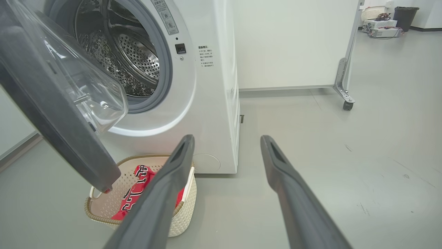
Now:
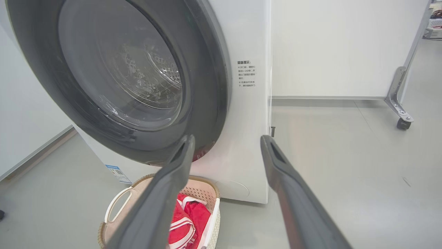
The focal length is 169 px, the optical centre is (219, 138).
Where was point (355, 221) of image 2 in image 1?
[307, 180]
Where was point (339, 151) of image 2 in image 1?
[296, 130]
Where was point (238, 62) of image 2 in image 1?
[199, 47]
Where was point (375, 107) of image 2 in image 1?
[326, 94]
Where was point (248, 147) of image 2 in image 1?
[214, 121]
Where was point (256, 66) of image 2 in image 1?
[213, 50]
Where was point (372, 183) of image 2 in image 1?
[321, 151]
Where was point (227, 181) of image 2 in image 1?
[200, 155]
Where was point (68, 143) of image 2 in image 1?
[40, 143]
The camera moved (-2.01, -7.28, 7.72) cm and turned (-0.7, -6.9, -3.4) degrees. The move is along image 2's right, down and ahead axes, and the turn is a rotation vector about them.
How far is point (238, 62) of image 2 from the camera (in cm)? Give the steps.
In image 1: (199, 47)
Lens distortion: small
With the camera's turn undone = (199, 47) rotated by (0.7, 6.9, 3.4) degrees = (225, 44)
Disparity in y = 44 - 62 = -18 px
Pixels from centre = 44 - 138 = -94 px
Depth = (focal length * move down - pixels from centre * move ahead) / disparity = (169 * (-7.28) - (-94) * 7.72) / (-18) = (-1230.32 - (-725.68)) / (-18) = -504.64 / (-18) = 28.0 cm
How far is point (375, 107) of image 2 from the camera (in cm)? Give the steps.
In image 1: (326, 94)
Lens distortion: too large to triangulate
Estimated depth: about 80.6 cm
